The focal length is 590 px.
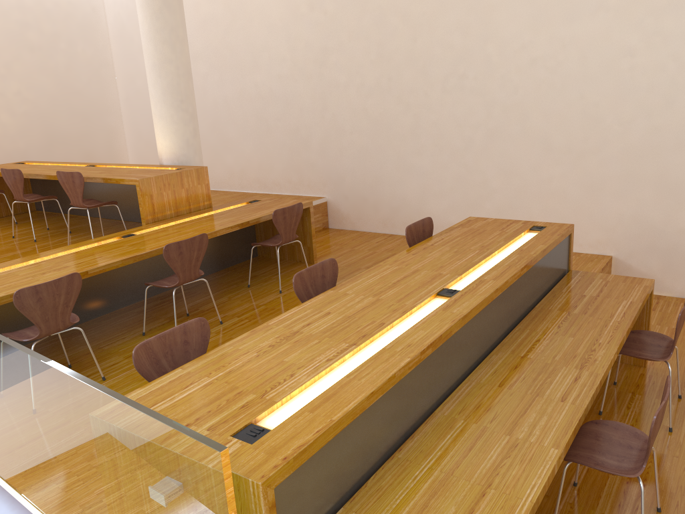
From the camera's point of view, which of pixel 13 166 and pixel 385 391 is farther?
pixel 13 166

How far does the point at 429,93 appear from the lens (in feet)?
19.4

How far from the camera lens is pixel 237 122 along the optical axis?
7.49 meters

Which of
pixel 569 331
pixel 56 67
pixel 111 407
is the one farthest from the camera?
pixel 56 67

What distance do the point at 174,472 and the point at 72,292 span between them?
207cm

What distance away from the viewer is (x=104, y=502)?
1989 mm

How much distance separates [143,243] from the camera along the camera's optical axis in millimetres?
4314

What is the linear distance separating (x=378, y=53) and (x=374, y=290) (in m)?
3.87

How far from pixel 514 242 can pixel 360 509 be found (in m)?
2.33

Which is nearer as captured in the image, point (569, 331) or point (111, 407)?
point (111, 407)

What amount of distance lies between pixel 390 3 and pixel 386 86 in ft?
2.63

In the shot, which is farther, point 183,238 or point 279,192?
point 279,192

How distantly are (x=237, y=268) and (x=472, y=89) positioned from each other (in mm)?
2822

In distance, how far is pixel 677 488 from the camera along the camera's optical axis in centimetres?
280

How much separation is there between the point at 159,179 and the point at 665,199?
4.26 meters

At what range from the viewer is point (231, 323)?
4.32 metres

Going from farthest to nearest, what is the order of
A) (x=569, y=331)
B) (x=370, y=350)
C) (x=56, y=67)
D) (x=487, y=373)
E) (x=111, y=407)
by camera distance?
(x=56, y=67), (x=569, y=331), (x=487, y=373), (x=370, y=350), (x=111, y=407)

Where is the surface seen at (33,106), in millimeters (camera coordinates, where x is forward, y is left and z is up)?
(7700, 4007, 1958)

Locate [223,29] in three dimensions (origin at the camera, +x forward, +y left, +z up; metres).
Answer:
(7.22, 1.45, 2.77)

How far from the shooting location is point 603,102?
505 cm

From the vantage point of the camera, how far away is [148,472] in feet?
5.64

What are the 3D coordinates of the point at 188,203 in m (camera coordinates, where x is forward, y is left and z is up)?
(5.32, 1.38, 0.48)

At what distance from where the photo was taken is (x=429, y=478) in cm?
204
